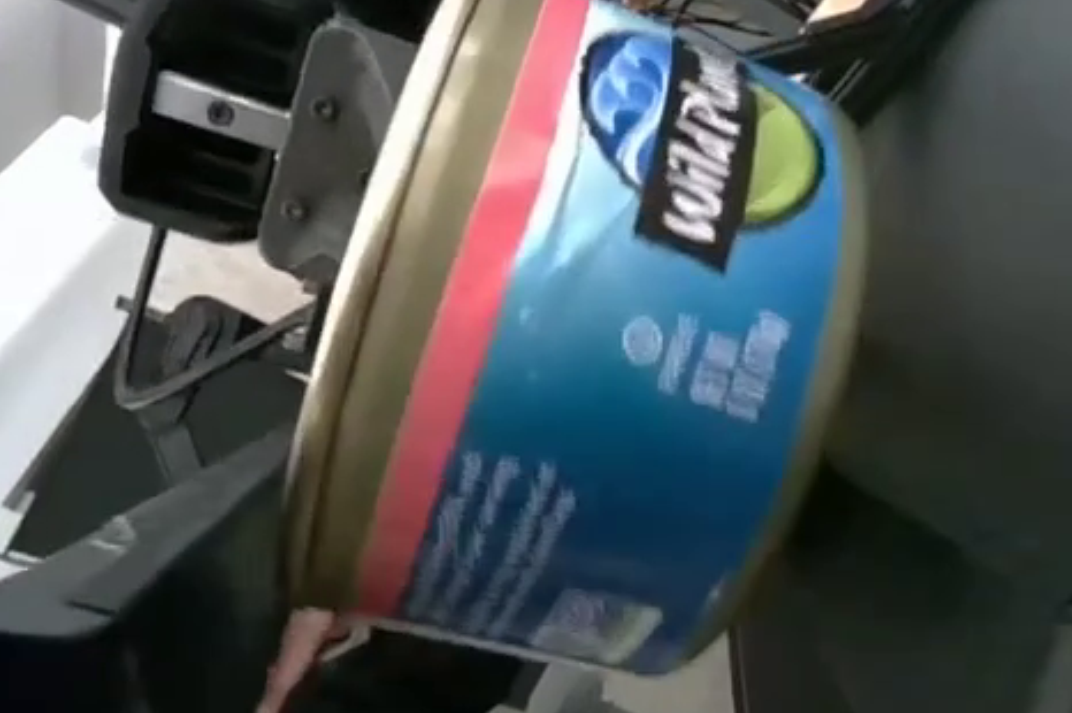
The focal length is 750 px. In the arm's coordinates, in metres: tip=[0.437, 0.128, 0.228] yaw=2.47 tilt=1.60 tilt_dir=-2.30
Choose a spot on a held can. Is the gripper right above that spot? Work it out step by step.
Held can: at (603, 320)
Spot straight below the gripper: right of the picture
Offset right in the picture ~ 0.025 m (as if seen from straight overhead; perspective puts the point's pixel left of the landing spot)
Offset up in the picture ~ -0.022 m
Picture right, in the arm's axes = (cos(yaw), sin(yaw)) = (cos(2.47), sin(2.47)) = (-0.783, 0.622)
Picture up, in the arm's axes = (-sin(yaw), cos(yaw)) = (-0.622, -0.783)
Move = offset right * picture right + offset up * picture up = 0.025 * (-0.783, 0.622) + (-0.022) * (-0.622, -0.783) = (-0.006, 0.033) m
Goal = tip + move = (0.437, 0.128) + (-0.006, 0.033) = (0.431, 0.161) m
Distance to move = sqrt((-0.006)**2 + 0.033**2) = 0.034 m
Lined up (within 0.02 m)? 0.034 >= 0.02, so no
